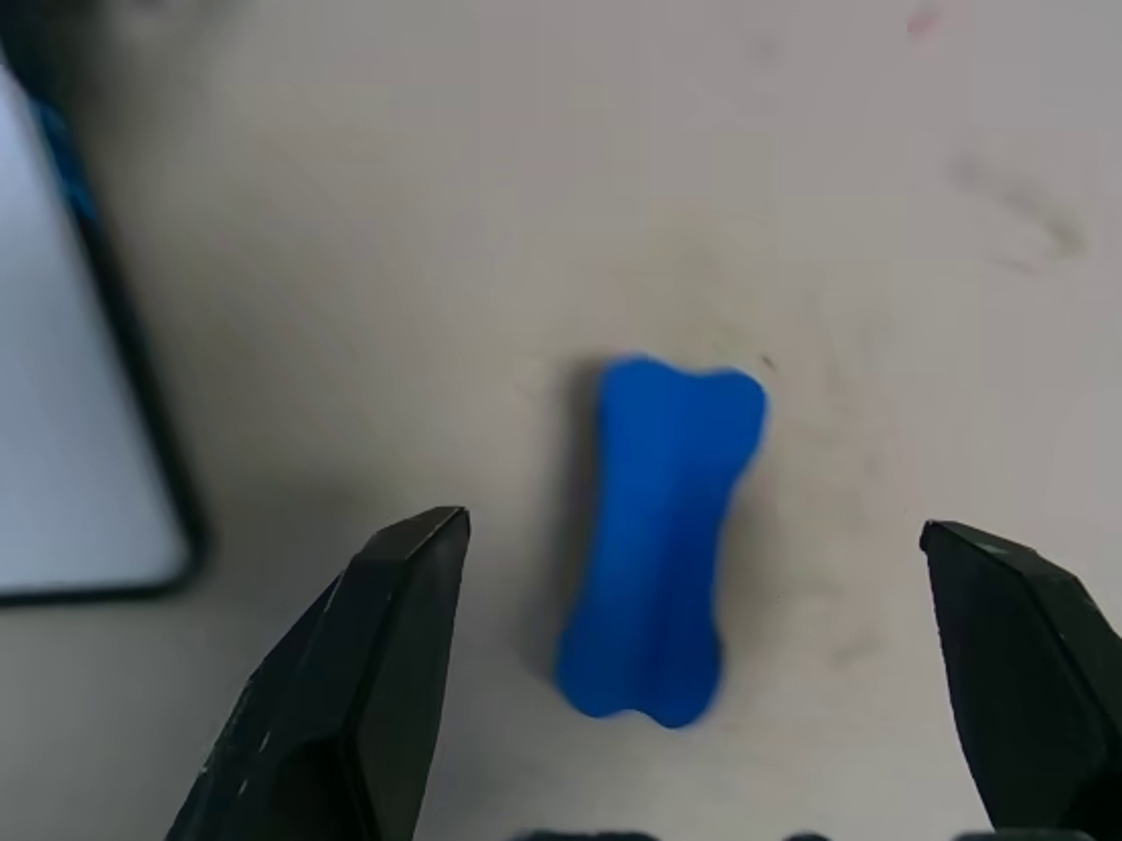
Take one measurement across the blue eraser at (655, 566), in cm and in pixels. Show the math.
True size ≈ 6.8 cm
Opposite edges: (636, 710), (682, 369)
Size in pixels = sqrt((682 - 636)^2 + (710 - 369)^2) = 344 px
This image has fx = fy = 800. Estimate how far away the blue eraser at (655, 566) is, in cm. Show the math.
Distance from the camera = focal length * true size / size in pixels = 800 * 6.8 / 344 = 15.8 cm
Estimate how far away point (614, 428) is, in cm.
16.0
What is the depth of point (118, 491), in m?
0.158
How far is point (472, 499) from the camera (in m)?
0.166
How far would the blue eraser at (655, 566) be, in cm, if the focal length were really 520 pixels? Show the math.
Distance from the camera = focal length * true size / size in pixels = 520 * 6.8 / 344 = 10.3 cm
